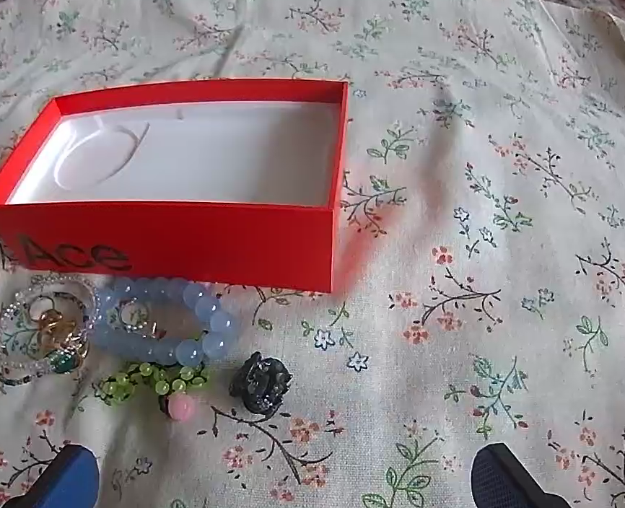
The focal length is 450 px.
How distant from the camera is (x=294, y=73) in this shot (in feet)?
1.05

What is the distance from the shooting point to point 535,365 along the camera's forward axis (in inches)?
7.48

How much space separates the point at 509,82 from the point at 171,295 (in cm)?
34.4

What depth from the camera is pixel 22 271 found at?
8.81 inches

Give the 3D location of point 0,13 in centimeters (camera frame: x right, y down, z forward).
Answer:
(-39.1, -33.6, 40.9)

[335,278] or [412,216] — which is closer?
[335,278]

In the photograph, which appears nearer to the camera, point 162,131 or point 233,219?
point 233,219

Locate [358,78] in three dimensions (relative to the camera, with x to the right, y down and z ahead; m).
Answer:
(0.035, -0.135, 0.319)

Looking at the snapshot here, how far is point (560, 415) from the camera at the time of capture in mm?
175

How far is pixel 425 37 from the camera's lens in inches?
15.82

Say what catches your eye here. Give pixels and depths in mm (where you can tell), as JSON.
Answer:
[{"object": "blue bead bracelet", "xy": [167, 322]}, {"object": "open red box", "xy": [188, 246], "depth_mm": 190}, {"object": "pink bead", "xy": [180, 408], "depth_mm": 169}]

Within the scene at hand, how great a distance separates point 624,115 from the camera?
350 mm

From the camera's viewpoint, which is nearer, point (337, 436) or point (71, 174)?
point (337, 436)

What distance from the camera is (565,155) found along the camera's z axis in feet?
0.93

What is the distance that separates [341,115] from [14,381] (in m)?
0.21

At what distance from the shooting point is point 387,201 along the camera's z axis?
247mm

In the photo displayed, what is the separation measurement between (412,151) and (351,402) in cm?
16.7

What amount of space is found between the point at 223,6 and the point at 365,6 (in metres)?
0.14
